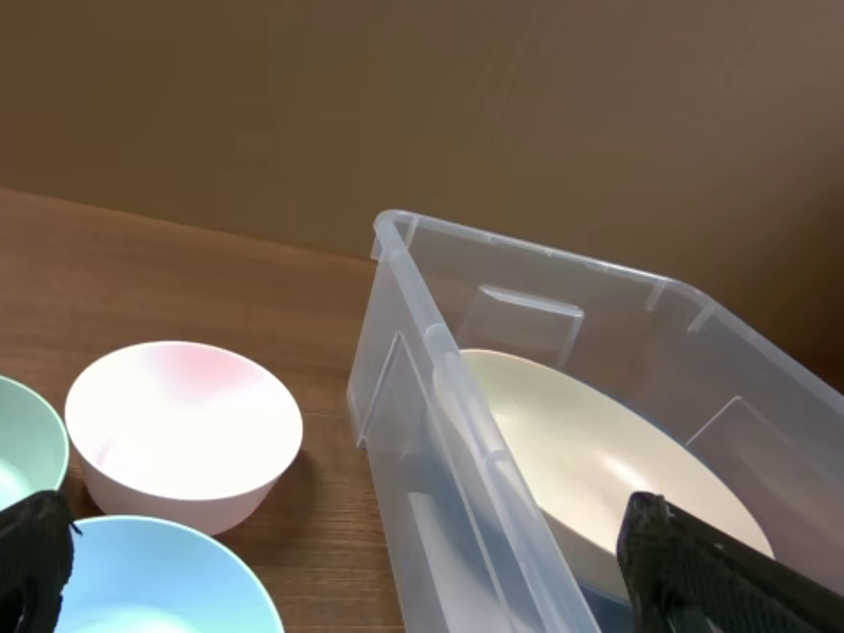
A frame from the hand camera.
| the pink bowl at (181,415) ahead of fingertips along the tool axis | 0.212 metres |
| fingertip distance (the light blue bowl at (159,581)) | 0.181 metres |
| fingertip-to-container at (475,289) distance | 0.341 metres |
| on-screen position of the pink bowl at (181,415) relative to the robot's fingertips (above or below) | above |
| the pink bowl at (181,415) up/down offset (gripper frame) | down by 0.132 metres |
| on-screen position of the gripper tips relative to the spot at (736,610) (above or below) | above |
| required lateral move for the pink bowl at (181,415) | left |
